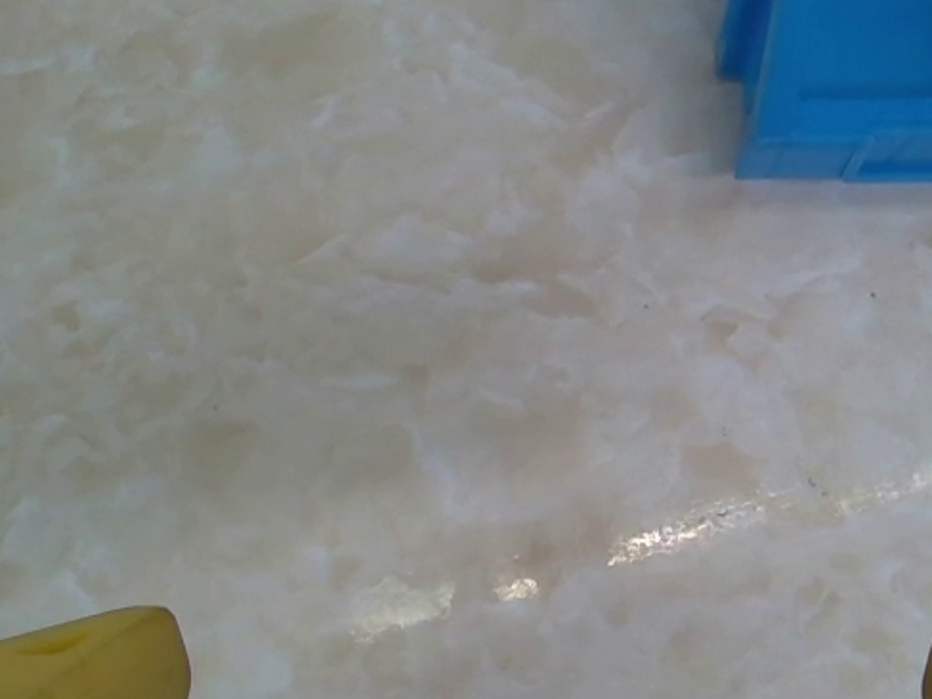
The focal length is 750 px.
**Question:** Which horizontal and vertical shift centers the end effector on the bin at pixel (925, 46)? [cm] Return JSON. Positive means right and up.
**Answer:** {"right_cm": 15.9, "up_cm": 6.0}

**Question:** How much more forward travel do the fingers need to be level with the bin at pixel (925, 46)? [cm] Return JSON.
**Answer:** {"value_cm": 28.3}

